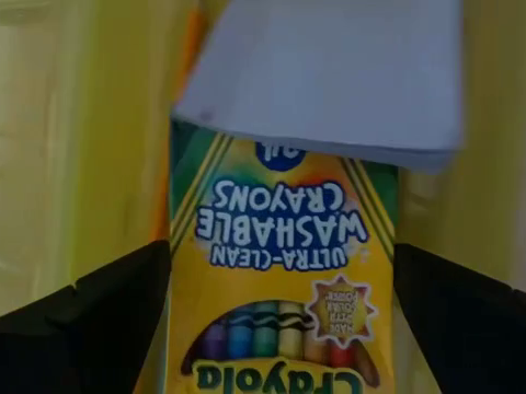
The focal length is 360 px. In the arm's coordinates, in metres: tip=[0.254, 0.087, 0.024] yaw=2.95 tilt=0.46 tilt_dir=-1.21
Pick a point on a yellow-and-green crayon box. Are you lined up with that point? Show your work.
Yellow-and-green crayon box: at (279, 273)
Spot straight below the gripper: (288, 262)
Gap right in the picture ≈ -0.003 m
Gap up in the picture ≈ -0.003 m
Picture right, in the arm's axes = (cos(yaw), sin(yaw)) = (cos(2.95), sin(2.95)) = (-0.982, 0.190)
Picture up, in the arm's axes = (-sin(yaw), cos(yaw)) = (-0.190, -0.982)
Move = gap right · picture right + gap up · picture up = -0.003 · (-0.982, 0.190) + (-0.003) · (-0.190, -0.982) = (0.004, 0.002) m
Goal = tip + move = (0.254, 0.087) + (0.004, 0.002) = (0.258, 0.089) m
Length of the move = √(0.004² + 0.002²) = 0.004 m
Lined up (within 0.02 m)? 0.004 < 0.02, so yes
